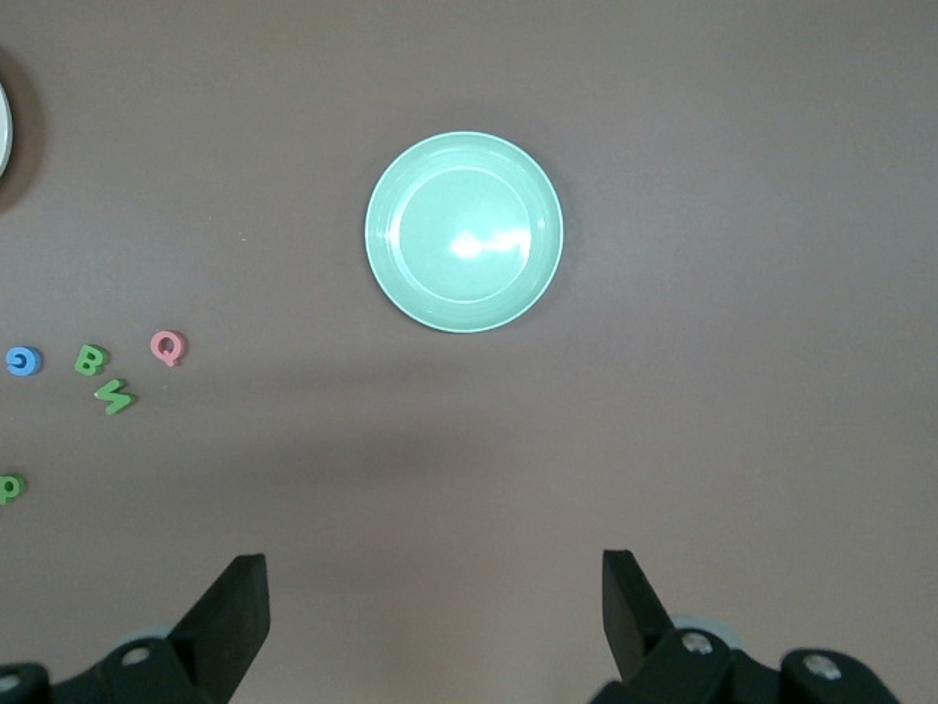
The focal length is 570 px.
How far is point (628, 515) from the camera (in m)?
0.616
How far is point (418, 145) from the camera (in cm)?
55.9
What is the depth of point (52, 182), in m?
0.590
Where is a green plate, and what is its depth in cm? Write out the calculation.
Pixel: (463, 223)
Edges: (463, 132), (463, 332)
Span in the image = 332 - 132 = 200 px
True span ~ 19.8 cm
Distance = focal length * true span / span in the image = 570 * 19.8 / 200 = 56.4 cm
